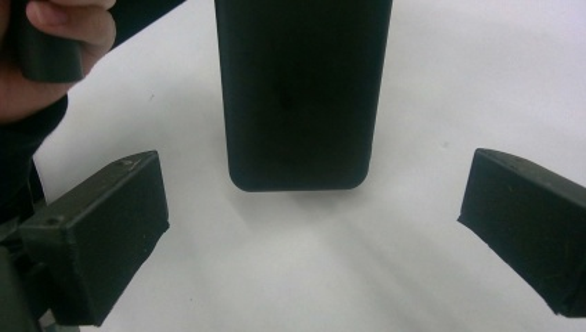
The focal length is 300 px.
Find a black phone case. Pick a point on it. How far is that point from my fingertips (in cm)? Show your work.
Where the fingertips would meet: pixel (316, 183), depth ≈ 11.2 cm
Black phone case: pixel (304, 46), depth ≈ 13.5 cm
Forward = object depth - fingertip depth = 13.5 - 11.2 = 2.3 cm
Right of the fingertips ≈ -0.3 cm
Down from the fingertips ≈ -6.0 cm
Straight-line distance = √(forward² + right² + down²) = √(2.3² + (-0.3)² + (-6.0)²) = 6.4 cm
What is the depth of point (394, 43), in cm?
25.4
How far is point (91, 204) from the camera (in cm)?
6.0
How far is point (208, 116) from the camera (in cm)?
27.0
